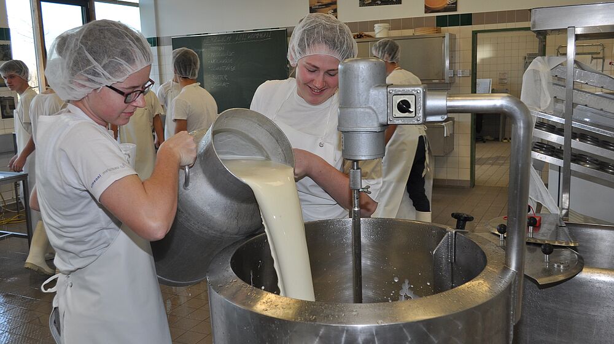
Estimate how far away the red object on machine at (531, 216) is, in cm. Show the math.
Edges: (503, 216), (540, 225)
Physical span ~ 14.6 cm
Span in the image = sqrt((540 - 503)**2 + (225 - 216)**2) = 38 px
Focal length ~ 520 px
Depth = focal length * physical span / span in the image = 520 * 14.6 / 38 = 199.8 cm
